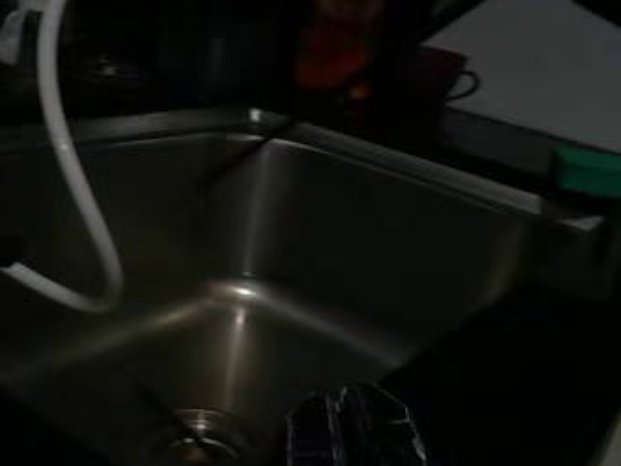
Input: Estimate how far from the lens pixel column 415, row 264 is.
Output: 67.6 centimeters
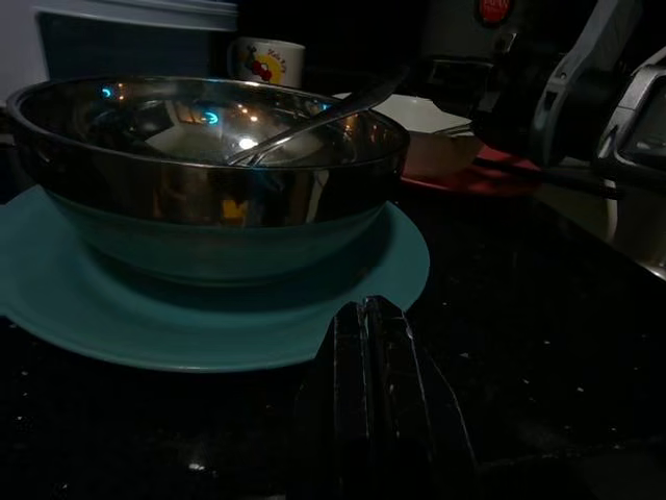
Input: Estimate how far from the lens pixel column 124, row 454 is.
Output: 12.8 centimeters
